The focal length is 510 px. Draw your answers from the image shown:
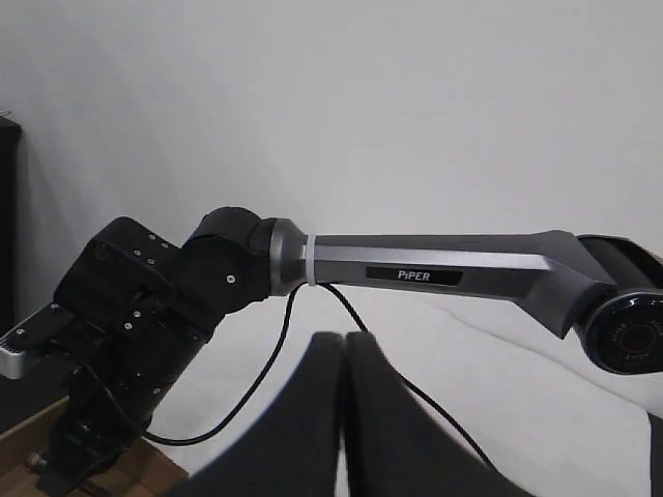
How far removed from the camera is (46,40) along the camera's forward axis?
106.4 cm

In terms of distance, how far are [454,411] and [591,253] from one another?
392 millimetres

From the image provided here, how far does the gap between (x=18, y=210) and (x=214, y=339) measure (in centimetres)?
93.5

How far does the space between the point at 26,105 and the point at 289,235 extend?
1.09m

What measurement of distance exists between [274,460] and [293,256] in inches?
10.77

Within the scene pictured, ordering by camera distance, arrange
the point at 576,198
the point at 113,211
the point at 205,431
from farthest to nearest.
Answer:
the point at 113,211
the point at 576,198
the point at 205,431

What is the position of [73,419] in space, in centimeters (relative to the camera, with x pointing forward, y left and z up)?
(36.7, 18.4, -13.8)

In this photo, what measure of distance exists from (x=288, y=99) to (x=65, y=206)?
0.70 m

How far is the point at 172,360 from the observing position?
0.35 metres

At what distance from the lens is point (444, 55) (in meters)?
0.69

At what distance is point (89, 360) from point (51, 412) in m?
0.17

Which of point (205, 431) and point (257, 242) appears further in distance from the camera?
point (205, 431)

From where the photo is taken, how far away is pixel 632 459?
0.63 m

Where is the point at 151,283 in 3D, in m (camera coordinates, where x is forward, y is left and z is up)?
(0.334, 0.118, -0.037)

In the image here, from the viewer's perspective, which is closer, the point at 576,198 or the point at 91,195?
the point at 576,198

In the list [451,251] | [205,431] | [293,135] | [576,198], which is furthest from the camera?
[293,135]

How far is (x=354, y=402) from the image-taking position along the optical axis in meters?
0.09

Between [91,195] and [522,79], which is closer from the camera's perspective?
[522,79]

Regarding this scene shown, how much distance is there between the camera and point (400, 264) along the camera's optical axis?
1.071 ft

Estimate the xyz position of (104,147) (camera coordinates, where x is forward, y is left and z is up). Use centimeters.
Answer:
(109.0, 48.3, 16.7)

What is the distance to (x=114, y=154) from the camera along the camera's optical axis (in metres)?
1.08

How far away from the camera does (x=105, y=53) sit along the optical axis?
3.262 feet

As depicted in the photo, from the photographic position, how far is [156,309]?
0.34 meters
